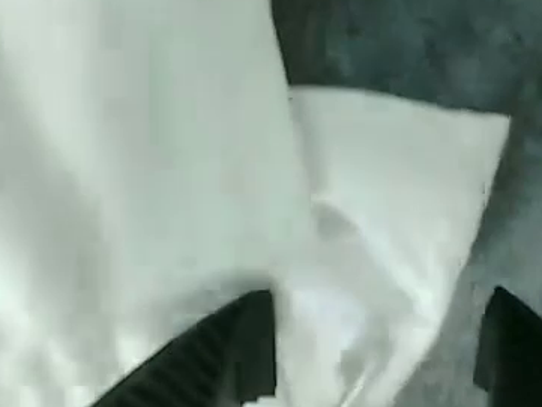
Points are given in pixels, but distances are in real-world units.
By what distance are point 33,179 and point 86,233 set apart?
1.1 cm

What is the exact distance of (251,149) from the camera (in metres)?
0.109

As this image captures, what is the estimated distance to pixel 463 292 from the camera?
0.138 metres

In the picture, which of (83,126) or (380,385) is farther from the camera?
(380,385)

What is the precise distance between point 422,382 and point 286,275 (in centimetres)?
5.0

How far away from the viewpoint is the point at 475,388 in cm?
15.0

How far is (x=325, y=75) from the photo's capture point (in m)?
0.116

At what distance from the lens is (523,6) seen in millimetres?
113

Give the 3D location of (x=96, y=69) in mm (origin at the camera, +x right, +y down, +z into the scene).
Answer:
(-25, -20, 101)

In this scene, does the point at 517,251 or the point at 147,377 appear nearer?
the point at 147,377

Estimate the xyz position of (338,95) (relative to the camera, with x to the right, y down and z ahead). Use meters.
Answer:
(0.011, -0.018, 0.113)

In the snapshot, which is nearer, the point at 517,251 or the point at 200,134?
the point at 200,134

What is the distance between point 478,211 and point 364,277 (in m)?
0.024

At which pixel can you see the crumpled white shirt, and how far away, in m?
(62, 135), 0.103 m

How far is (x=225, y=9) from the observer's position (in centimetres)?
9.9

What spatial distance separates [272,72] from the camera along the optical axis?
0.103m

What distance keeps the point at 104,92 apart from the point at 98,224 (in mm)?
20

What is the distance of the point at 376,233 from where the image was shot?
0.399ft
